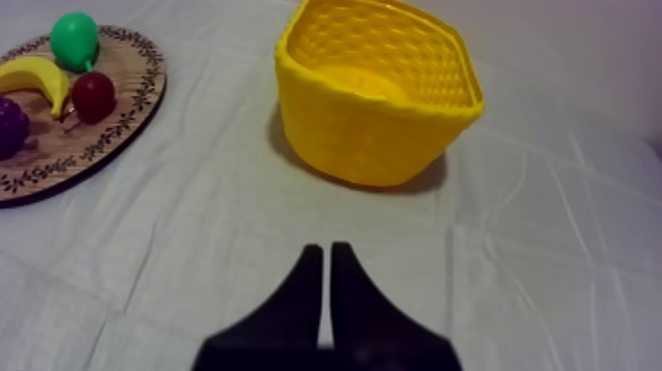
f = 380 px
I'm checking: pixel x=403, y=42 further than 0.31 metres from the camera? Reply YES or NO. YES.
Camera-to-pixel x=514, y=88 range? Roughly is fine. ~0.57 metres.
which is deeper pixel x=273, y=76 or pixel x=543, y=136 Pixel x=543, y=136.
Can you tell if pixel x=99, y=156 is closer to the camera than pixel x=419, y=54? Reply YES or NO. YES.
